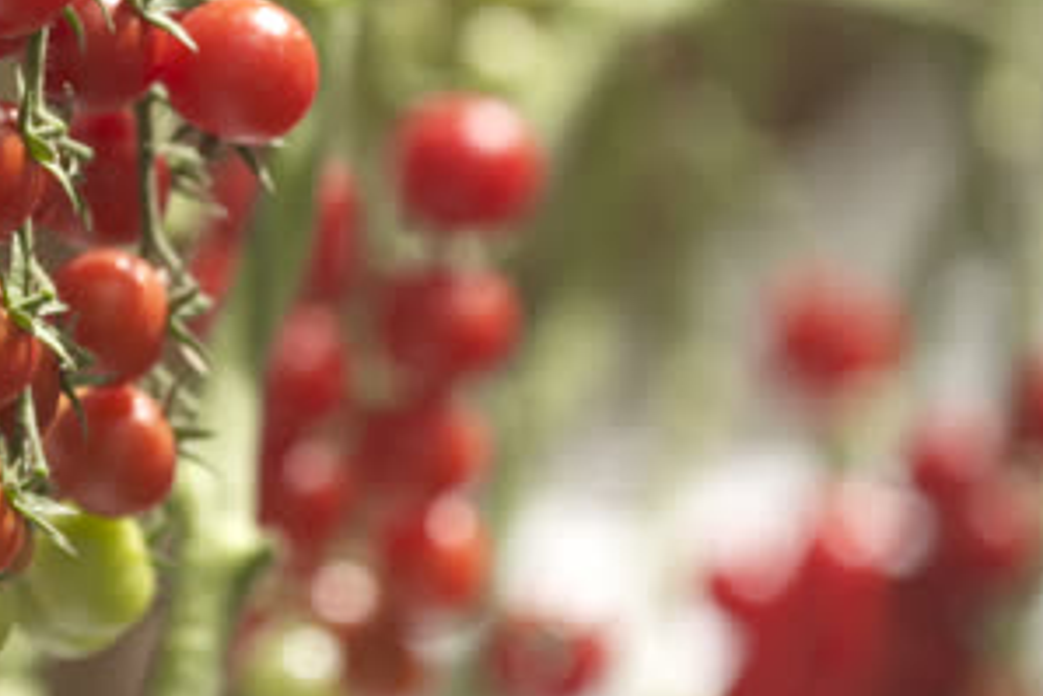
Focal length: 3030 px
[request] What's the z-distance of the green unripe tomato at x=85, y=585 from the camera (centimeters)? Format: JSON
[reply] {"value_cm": 54.5}
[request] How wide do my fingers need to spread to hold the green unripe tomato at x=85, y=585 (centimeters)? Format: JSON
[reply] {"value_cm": 2.7}
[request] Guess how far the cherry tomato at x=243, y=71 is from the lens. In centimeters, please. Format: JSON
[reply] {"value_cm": 52.9}
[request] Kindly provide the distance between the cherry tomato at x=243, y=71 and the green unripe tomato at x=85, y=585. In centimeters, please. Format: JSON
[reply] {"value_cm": 9.7}
